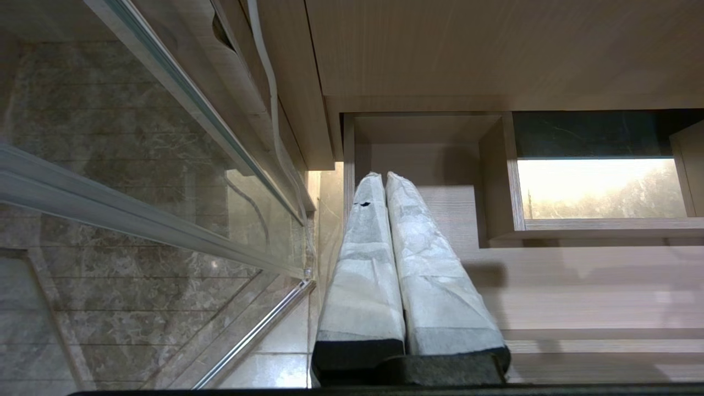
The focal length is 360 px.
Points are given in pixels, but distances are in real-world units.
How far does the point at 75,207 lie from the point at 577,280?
28.66 inches

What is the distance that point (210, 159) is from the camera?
0.348 meters

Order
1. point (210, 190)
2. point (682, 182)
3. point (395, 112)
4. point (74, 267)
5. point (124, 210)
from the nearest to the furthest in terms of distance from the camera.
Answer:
point (124, 210)
point (210, 190)
point (395, 112)
point (682, 182)
point (74, 267)

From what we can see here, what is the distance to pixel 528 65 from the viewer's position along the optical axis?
1.353 ft

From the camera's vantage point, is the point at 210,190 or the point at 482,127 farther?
the point at 482,127

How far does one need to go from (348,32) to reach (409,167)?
36.7 cm

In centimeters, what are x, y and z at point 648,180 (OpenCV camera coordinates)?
(60.2, -5.3, 69.3)

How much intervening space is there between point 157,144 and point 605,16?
418mm

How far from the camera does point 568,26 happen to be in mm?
346

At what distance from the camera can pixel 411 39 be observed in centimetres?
36.8

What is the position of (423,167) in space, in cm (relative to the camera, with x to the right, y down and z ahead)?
(14.8, -7.6, 68.8)

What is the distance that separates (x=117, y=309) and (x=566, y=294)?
37.90 inches

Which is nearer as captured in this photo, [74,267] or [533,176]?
[533,176]

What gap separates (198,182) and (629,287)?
0.730m

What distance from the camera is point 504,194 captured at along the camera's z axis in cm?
57.7

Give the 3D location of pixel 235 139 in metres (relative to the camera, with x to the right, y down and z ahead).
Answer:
(-0.127, -0.076, 0.406)

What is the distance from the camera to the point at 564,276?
2.082ft

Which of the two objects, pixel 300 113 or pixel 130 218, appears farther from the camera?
pixel 300 113

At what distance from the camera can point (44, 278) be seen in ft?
2.838

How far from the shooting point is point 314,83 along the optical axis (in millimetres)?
444

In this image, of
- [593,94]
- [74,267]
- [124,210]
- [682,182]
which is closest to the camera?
[124,210]

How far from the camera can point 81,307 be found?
84.6cm

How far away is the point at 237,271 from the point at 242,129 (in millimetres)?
533
